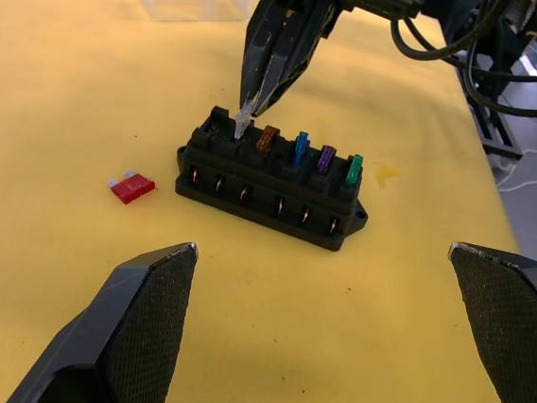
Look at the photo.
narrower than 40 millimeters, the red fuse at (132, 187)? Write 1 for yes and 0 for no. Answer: 1
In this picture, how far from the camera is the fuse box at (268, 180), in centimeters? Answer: 18.8 centimeters
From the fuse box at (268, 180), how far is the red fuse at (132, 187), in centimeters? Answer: 7.3 centimeters
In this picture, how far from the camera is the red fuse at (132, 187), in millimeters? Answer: 197 millimeters
